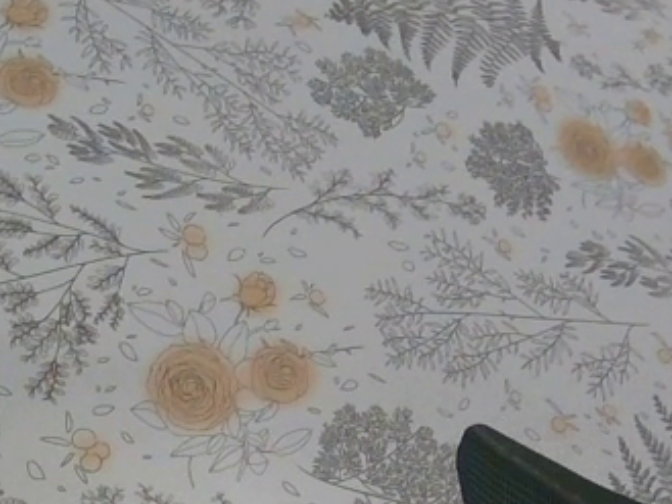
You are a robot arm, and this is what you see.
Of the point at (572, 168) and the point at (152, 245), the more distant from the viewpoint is the point at (572, 168).
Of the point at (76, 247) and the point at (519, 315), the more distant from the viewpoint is the point at (519, 315).
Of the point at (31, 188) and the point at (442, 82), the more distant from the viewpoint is the point at (442, 82).
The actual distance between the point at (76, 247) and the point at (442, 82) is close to 235 mm.
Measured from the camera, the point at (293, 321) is 365 mm away.
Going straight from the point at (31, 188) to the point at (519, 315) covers 247 mm.
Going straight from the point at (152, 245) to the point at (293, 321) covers 72 mm.
